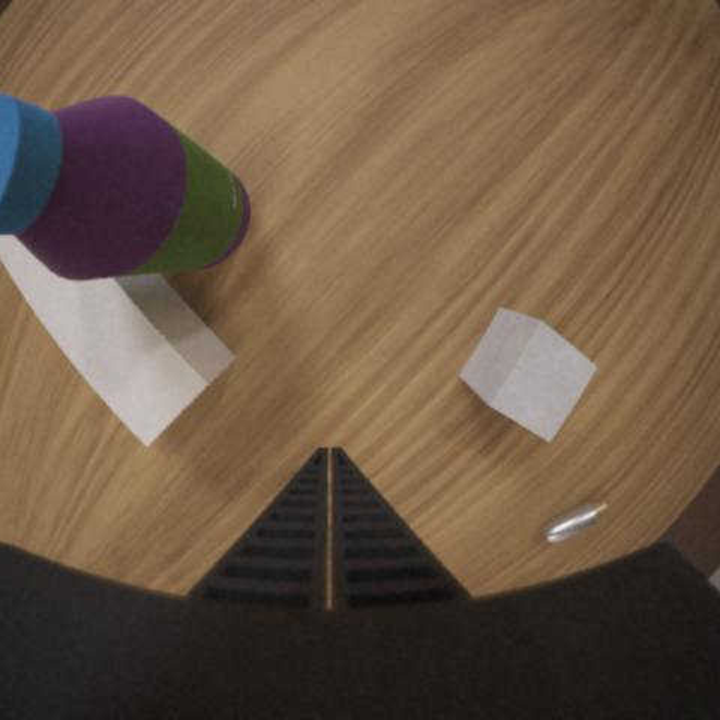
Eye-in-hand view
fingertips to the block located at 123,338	10 centimetres
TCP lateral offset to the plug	right 17 centimetres
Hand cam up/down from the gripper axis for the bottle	up
